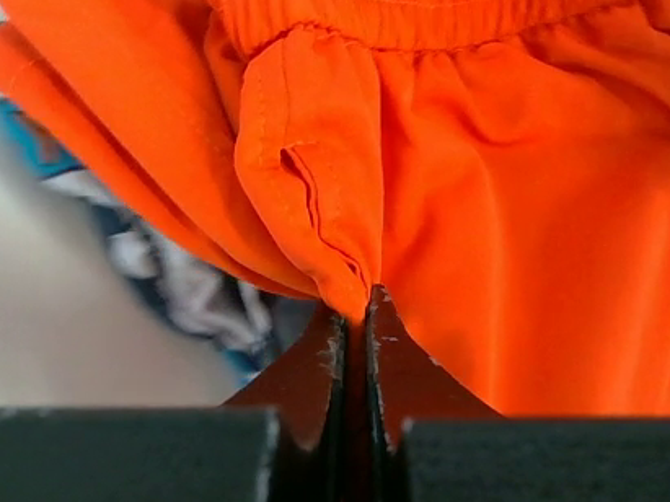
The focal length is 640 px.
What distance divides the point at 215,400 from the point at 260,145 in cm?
14.5

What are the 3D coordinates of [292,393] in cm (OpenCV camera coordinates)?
(-0.6, 1.9, 8.8)

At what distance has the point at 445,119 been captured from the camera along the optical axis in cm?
20.0

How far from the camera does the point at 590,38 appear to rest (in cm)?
20.6

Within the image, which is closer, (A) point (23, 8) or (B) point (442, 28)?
(A) point (23, 8)

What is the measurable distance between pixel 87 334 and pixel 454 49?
0.528 ft

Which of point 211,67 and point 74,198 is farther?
point 74,198

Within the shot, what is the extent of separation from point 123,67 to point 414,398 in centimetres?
11.7

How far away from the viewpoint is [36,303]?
0.22 metres

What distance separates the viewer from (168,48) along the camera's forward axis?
0.552 ft

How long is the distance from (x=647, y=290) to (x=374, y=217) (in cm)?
10.7

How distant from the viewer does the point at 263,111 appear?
149 millimetres

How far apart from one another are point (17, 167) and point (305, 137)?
13.2 centimetres

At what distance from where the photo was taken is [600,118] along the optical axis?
0.21 meters

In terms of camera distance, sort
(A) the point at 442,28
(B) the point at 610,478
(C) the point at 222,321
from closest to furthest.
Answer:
(B) the point at 610,478 < (A) the point at 442,28 < (C) the point at 222,321

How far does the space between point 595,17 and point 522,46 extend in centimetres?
2.6

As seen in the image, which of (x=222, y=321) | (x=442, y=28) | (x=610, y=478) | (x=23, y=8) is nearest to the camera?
(x=610, y=478)

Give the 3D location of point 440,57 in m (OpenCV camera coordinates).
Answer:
(0.033, -0.062, 0.199)

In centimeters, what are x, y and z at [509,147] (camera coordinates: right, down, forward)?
(5.7, -3.4, 20.6)

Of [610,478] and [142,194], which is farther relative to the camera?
[142,194]

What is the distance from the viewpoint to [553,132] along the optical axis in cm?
20.8

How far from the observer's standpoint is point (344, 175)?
0.495 ft

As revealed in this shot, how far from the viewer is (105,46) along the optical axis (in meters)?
0.16
